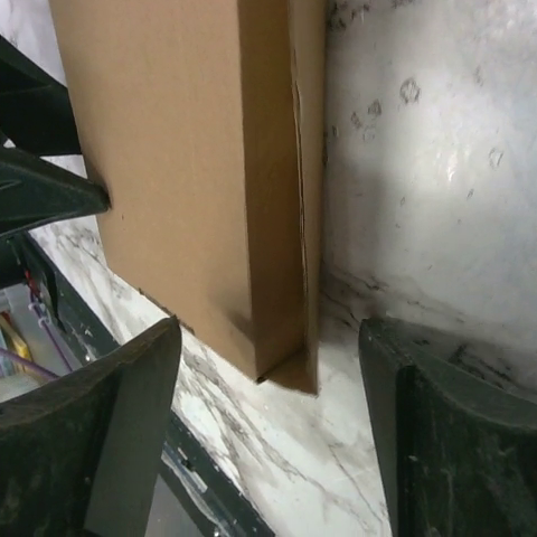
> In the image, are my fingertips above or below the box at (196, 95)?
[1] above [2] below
2
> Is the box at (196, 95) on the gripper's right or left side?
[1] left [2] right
1
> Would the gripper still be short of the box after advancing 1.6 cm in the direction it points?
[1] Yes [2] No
1
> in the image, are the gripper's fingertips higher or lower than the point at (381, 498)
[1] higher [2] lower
1
